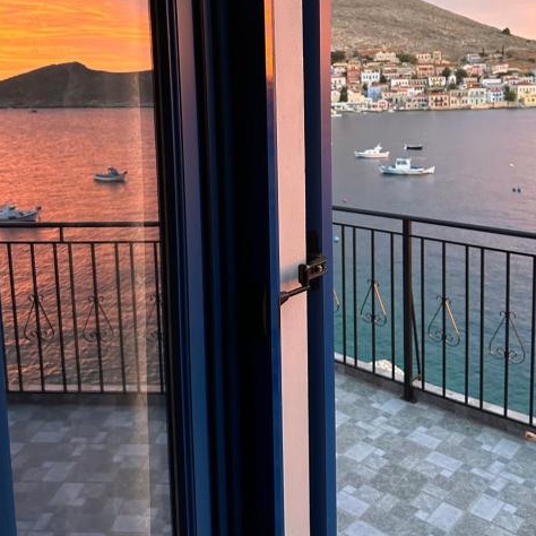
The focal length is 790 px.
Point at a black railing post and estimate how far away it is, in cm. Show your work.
Location: (407, 313)
Edges: (405, 218), (412, 402)
Apparent size = sqrt((412 - 405)**2 + (402 - 218)**2) = 184 px
True size ~ 98.0 cm
Depth = focal length * true size / apparent size = 790 * 98.0 / 184 = 420.8 cm
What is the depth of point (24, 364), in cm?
183.8
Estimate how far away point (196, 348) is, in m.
2.196
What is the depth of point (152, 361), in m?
2.157
